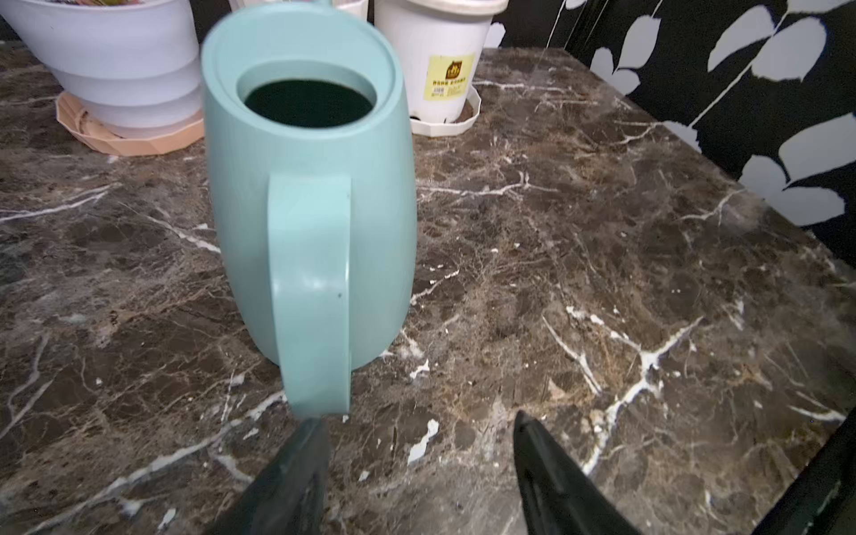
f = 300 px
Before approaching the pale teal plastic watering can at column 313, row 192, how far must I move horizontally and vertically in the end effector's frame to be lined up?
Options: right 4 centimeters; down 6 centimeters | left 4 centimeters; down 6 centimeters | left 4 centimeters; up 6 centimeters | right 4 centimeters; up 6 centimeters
left 4 centimeters; up 6 centimeters

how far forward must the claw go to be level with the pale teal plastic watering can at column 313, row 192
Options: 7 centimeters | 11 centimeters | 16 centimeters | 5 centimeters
5 centimeters

